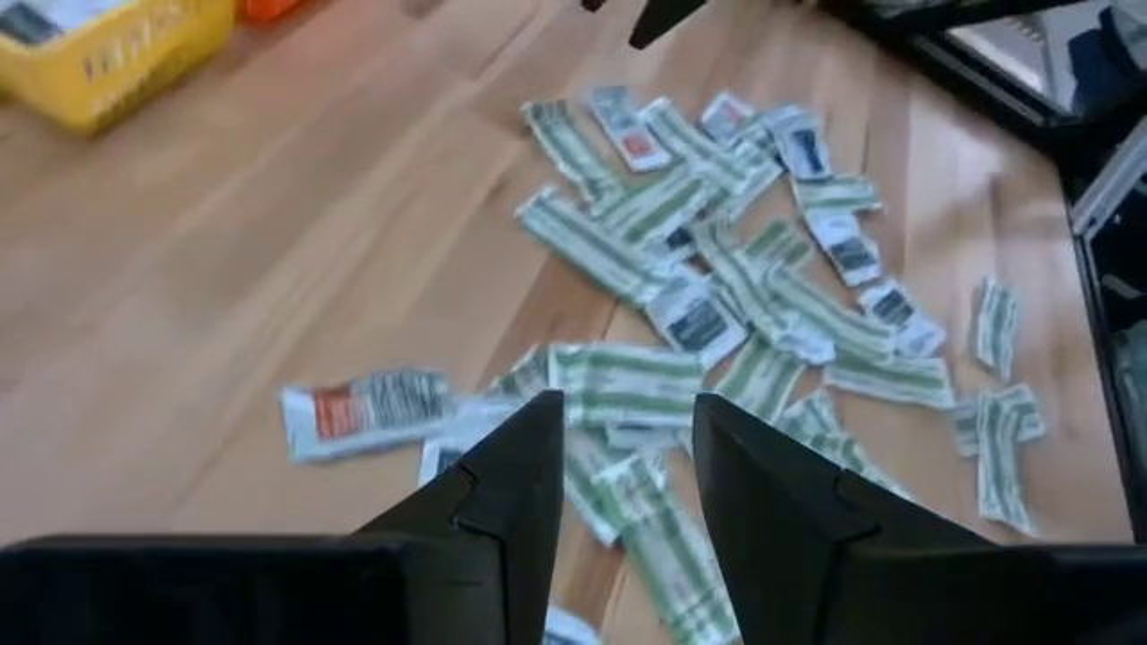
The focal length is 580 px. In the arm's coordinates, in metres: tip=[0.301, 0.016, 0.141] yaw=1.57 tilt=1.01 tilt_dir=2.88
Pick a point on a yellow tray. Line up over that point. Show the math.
Yellow tray: at (85, 77)
Where the gripper would land: (463, 578)
Error right in the picture ≈ -0.173 m
Error up in the picture ≈ 0.153 m
Picture right, in the arm's axes = (cos(yaw), sin(yaw)) = (cos(1.57), sin(1.57)) = (0.001, 1.000)
Picture up, in the arm's axes = (-sin(yaw), cos(yaw)) = (-1.000, 0.001)
Move = error right × picture right + error up × picture up = -0.173 × (0.001, 1.000) + 0.153 × (-1.000, 0.001) = (-0.153, -0.173) m
Goal = tip + move = (0.301, 0.016) + (-0.153, -0.173) = (0.148, -0.157) m
Distance to move = √((-0.153)² + (-0.173)²) = 0.231 m
Lined up to begin with (within 0.02 m)? 0.231 ≥ 0.02, so no
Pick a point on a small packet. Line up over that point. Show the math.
Small packet: at (647, 158)
Where the gripper would land: (463, 578)
Error right in the picture ≈ 0.083 m
Error up in the picture ≈ 0.249 m
Picture right, in the arm's axes = (cos(yaw), sin(yaw)) = (cos(1.57), sin(1.57)) = (0.001, 1.000)
Picture up, in the arm's axes = (-sin(yaw), cos(yaw)) = (-1.000, 0.001)
Move = error right × picture right + error up × picture up = 0.083 × (0.001, 1.000) + 0.249 × (-1.000, 0.001) = (-0.249, 0.083) m
Goal = tip + move = (0.301, 0.016) + (-0.249, 0.083) = (0.052, 0.099) m
Distance to move = √((-0.249)² + 0.083²) = 0.262 m
Lined up to begin with (within 0.02 m)? 0.262 ≥ 0.02, so no
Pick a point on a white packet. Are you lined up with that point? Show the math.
White packet: at (850, 249)
Where the gripper would land: (463, 578)
Error right in the picture ≈ 0.234 m
Error up in the picture ≈ 0.222 m
Picture right, in the arm's axes = (cos(yaw), sin(yaw)) = (cos(1.57), sin(1.57)) = (0.001, 1.000)
Picture up, in the arm's axes = (-sin(yaw), cos(yaw)) = (-1.000, 0.001)
Move = error right × picture right + error up × picture up = 0.234 × (0.001, 1.000) + 0.222 × (-1.000, 0.001) = (-0.222, 0.234) m
Goal = tip + move = (0.301, 0.016) + (-0.222, 0.234) = (0.079, 0.250) m
Distance to move = √((-0.222)² + 0.234²) = 0.323 m
Lined up (within 0.02 m)? 0.323 ≥ 0.02, so no
